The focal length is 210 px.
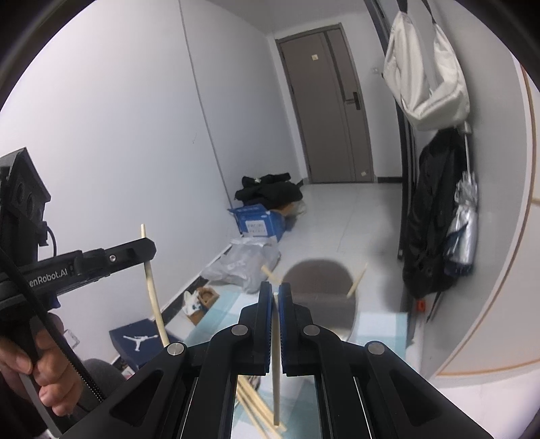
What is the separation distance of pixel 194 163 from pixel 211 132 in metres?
0.24

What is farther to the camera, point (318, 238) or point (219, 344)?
point (318, 238)

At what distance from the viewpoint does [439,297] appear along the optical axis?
47.4 cm

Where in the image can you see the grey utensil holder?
(321, 290)

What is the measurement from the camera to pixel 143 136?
28.18 inches

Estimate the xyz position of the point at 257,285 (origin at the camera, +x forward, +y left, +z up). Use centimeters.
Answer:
(88.6, 7.8, -23.7)

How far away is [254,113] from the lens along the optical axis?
1.40 meters

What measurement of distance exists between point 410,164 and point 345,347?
81.5 cm

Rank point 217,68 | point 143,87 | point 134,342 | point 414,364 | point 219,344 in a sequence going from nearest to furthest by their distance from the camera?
point 219,344, point 414,364, point 134,342, point 143,87, point 217,68

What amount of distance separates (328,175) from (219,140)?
1287mm

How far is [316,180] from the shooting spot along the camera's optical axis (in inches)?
84.28

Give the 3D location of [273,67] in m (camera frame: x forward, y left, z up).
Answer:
(1.599, 0.012, 1.667)

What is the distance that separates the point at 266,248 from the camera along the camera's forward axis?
3.532 ft

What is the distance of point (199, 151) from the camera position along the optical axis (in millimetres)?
1006

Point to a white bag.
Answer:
[441, 111]

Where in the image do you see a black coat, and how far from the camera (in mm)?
[432,220], 352 mm

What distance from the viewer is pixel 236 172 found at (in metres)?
1.26

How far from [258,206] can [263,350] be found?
105.3 cm

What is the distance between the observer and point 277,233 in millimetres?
1245

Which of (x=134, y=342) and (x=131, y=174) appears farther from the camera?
(x=131, y=174)
